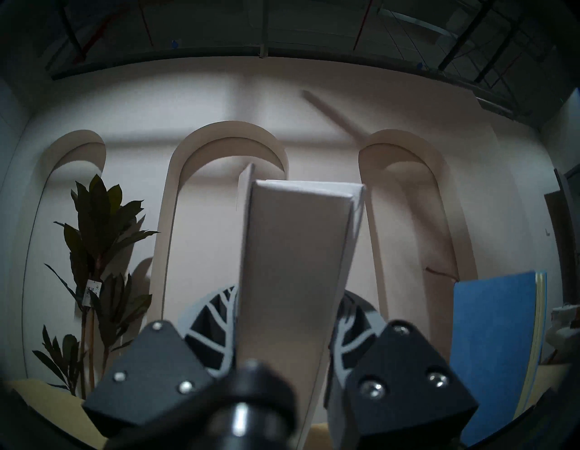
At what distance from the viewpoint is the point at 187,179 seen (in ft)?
5.213

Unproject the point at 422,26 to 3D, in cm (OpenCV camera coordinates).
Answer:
(223.1, -319.2, 278.9)

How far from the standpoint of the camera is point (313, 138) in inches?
61.40

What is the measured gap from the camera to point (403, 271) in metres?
1.488

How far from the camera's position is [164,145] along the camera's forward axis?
4.753ft

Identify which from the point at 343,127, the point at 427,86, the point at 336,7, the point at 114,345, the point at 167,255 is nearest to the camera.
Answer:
the point at 114,345

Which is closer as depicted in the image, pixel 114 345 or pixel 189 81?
pixel 114 345

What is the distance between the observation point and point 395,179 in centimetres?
173.5

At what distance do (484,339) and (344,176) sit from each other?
4.455 feet

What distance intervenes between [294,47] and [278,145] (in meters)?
1.128

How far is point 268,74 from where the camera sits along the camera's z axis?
1.753 metres

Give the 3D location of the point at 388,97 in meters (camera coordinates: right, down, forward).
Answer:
(0.908, -1.103, 1.785)

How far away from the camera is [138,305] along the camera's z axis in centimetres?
101.5

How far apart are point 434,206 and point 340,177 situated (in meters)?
0.884

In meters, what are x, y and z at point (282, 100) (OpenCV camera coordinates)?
(-0.021, -0.959, 1.659)

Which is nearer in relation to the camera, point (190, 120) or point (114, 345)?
point (114, 345)

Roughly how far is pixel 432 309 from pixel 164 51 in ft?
10.046

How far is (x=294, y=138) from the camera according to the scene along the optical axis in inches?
60.89

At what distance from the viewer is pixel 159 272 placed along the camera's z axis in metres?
1.265

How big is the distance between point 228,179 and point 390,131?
4.379 feet

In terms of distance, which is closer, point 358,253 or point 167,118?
point 358,253

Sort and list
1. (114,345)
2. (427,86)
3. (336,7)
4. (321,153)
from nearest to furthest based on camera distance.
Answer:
(114,345)
(321,153)
(427,86)
(336,7)

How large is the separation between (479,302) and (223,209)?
1.479m
